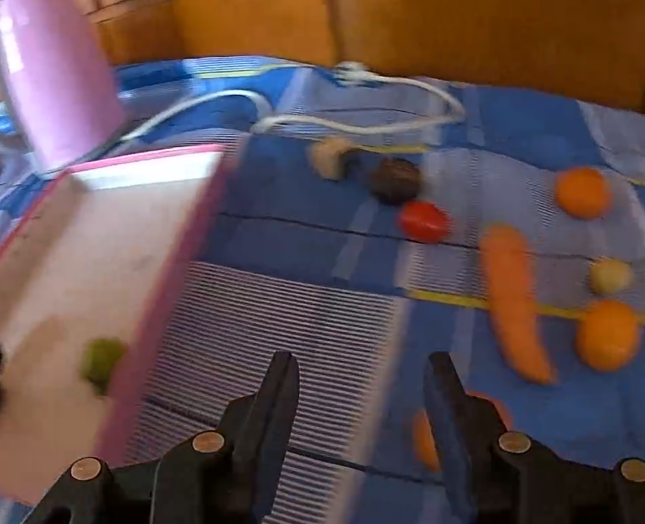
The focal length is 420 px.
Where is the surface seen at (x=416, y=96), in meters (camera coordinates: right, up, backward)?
(0.095, 0.170, -0.398)

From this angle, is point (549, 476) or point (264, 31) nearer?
point (549, 476)

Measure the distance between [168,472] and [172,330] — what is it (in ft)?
0.590

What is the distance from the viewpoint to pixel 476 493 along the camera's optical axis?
6.6 cm

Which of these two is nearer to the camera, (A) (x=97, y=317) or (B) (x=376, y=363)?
(B) (x=376, y=363)

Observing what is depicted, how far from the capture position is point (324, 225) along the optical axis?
0.965ft

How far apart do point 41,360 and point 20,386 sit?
0.97 inches

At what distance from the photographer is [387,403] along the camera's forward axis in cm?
19.1

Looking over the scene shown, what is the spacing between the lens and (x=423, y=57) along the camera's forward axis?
0.443 meters

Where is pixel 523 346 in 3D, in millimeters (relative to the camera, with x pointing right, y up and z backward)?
(99, -43, -188)

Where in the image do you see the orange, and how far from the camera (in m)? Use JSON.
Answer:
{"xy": [607, 334], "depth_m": 0.170}

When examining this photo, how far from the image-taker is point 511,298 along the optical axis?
20.4 cm

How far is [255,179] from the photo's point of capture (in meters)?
0.343

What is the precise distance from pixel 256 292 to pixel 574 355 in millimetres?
189

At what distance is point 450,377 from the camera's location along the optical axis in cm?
9.9

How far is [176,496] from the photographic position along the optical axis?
6.4cm

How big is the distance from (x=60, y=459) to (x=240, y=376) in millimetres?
119

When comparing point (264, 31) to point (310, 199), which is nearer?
point (310, 199)
